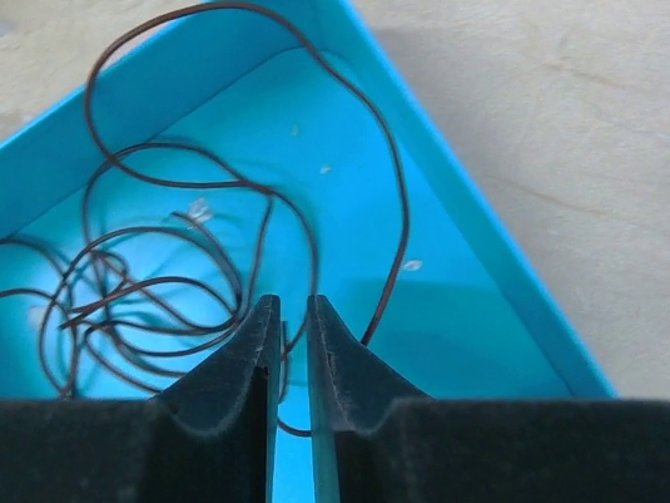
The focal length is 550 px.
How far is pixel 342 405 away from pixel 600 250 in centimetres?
14.6

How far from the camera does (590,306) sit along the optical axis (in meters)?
0.188

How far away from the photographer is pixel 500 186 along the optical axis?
0.628 ft

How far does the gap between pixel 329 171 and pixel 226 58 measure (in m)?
0.051

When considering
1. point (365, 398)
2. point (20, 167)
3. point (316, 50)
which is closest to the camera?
point (365, 398)

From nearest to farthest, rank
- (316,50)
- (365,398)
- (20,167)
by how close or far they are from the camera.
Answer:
1. (365,398)
2. (20,167)
3. (316,50)

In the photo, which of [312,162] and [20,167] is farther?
[312,162]

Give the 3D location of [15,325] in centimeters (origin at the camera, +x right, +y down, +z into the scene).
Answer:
(-12.0, 2.8, 19.6)

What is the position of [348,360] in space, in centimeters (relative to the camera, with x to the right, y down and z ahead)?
(0.2, 1.9, 9.6)

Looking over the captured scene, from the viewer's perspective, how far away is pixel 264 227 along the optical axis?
0.192 meters

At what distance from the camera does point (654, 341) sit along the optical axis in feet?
0.612

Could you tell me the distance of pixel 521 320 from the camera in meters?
0.186

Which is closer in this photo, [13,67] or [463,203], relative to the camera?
[463,203]

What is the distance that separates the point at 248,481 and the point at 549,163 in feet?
0.524

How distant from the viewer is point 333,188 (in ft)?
0.630

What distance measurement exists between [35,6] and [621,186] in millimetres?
227

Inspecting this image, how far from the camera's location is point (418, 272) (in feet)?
0.621

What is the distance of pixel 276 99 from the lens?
19.4cm

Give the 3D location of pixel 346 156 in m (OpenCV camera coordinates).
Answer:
(0.004, -0.033, 0.192)

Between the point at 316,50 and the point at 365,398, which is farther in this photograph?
the point at 316,50

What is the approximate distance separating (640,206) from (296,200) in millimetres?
116

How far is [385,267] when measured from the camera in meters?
0.190

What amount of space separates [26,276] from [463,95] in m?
0.173
